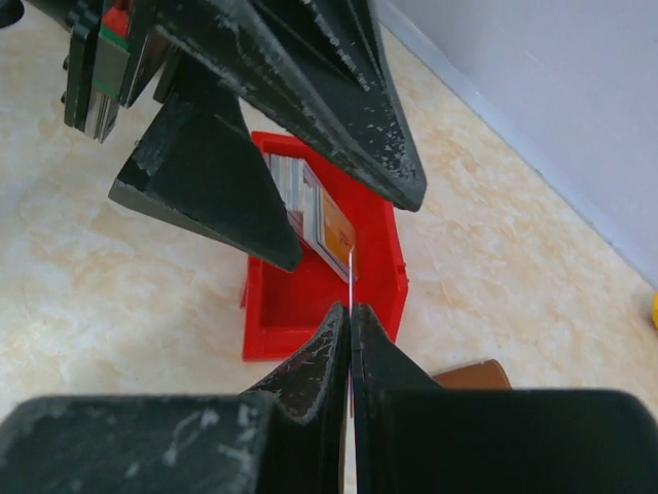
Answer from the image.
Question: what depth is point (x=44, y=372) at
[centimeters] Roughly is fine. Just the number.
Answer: 32

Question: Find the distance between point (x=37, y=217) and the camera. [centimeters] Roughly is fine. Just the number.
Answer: 38

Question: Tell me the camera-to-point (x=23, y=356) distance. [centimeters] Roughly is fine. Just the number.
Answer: 33

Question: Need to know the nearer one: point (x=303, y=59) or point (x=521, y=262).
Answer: point (x=303, y=59)

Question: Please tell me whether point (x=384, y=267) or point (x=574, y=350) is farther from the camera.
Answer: point (x=574, y=350)

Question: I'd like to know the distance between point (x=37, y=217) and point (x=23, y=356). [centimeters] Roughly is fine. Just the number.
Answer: 11

